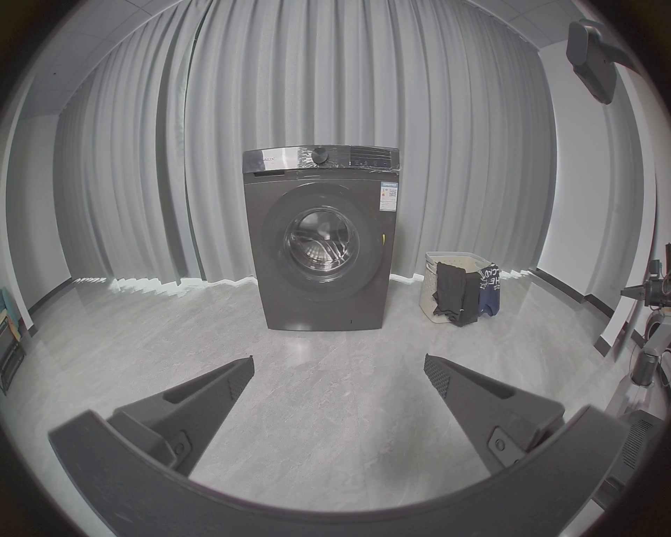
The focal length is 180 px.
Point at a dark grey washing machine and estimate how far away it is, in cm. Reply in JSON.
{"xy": [320, 204], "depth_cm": 62.9}
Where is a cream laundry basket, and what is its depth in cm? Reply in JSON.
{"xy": [469, 262], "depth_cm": 100.7}
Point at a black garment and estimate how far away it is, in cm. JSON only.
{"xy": [451, 288], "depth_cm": 77.9}
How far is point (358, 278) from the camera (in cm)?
73.1
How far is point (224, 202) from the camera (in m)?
1.128
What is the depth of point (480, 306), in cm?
80.8
